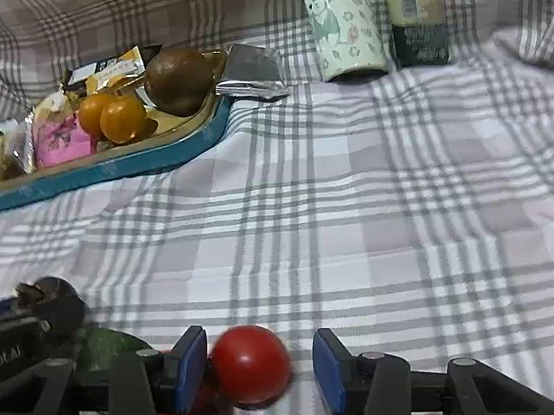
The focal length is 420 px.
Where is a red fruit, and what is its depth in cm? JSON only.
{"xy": [249, 360], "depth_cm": 16.1}
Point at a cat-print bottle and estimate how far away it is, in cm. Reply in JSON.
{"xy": [345, 33], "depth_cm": 34.6}
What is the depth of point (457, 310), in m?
0.18
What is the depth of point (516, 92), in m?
0.28
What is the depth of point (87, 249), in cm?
27.5
